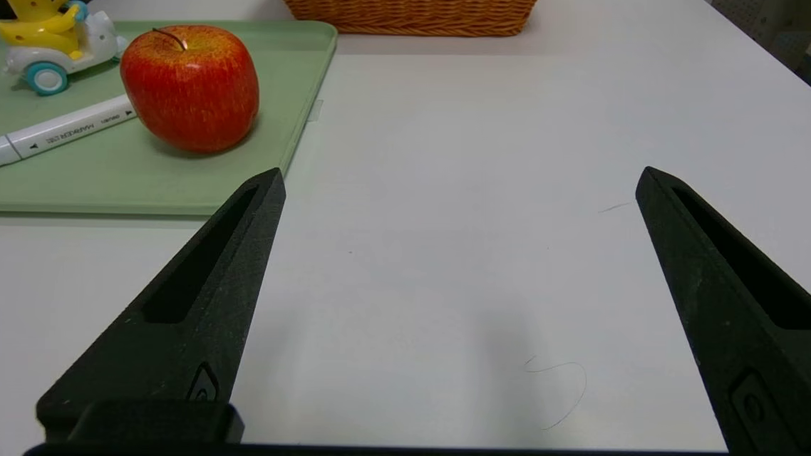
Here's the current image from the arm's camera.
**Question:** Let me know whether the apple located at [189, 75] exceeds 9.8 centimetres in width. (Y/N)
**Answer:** N.

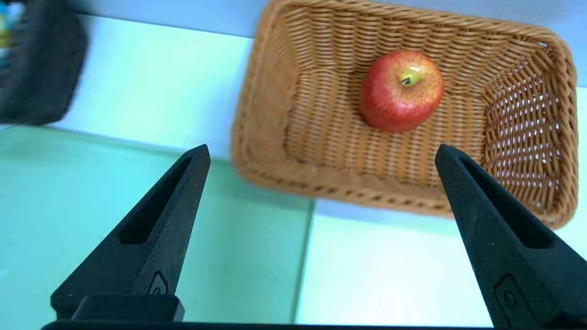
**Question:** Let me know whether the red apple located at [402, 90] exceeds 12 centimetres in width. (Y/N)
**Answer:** N.

